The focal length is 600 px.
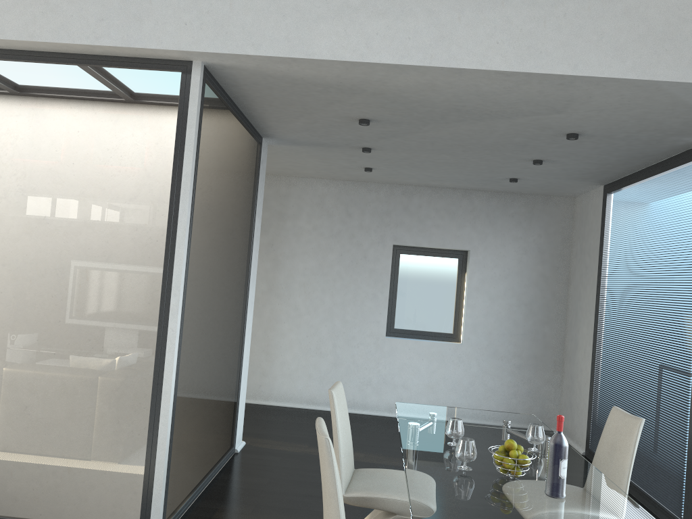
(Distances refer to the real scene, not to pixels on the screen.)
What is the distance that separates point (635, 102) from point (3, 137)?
364cm

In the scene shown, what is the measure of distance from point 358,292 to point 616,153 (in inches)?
129

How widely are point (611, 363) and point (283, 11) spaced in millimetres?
4279

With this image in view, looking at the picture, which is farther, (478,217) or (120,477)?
(478,217)

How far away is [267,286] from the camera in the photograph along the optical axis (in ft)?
23.3

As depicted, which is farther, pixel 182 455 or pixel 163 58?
pixel 182 455

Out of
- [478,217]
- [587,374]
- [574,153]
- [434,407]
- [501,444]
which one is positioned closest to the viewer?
[501,444]

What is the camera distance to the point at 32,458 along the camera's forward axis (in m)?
3.35

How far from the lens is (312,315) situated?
23.1 ft

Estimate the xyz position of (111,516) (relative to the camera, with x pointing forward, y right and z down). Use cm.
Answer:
(331, -130, 142)

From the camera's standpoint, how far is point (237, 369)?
4.95 metres

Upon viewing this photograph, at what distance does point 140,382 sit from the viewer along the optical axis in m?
3.33

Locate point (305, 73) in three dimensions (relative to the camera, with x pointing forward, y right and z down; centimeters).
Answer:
(344, -23, -107)

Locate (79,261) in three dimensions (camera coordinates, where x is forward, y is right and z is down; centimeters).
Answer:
(338, -150, 1)

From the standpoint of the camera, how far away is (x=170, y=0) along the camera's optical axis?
10.6 feet

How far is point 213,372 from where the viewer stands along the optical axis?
13.8 ft

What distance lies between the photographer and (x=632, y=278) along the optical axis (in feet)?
17.1

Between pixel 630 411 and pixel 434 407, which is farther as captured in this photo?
pixel 630 411

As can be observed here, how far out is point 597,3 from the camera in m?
3.12

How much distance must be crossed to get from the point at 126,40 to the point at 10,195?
111cm

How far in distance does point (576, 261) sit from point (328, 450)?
523 cm

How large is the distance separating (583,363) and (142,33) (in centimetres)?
516

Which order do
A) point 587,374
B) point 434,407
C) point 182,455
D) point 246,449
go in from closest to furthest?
point 182,455
point 434,407
point 246,449
point 587,374
